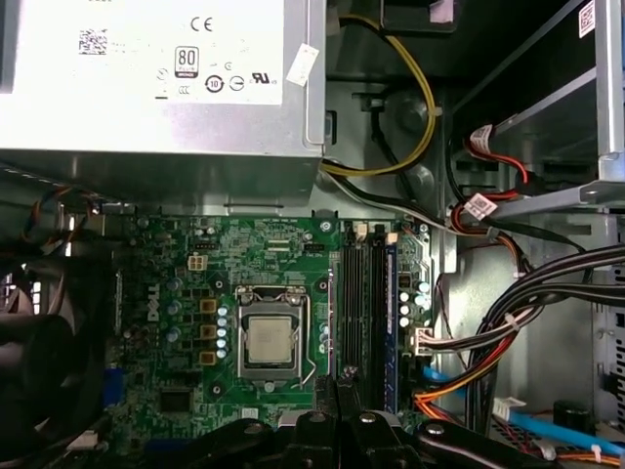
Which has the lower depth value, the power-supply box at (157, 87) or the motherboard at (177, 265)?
The power-supply box
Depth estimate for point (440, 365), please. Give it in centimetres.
Approx. 29.4 cm
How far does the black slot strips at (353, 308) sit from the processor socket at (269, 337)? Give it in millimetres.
Approx. 63 mm
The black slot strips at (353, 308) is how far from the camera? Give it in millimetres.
Approx. 278 mm
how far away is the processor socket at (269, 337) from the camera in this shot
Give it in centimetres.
Approx. 27.4 cm
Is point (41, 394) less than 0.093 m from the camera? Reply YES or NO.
NO
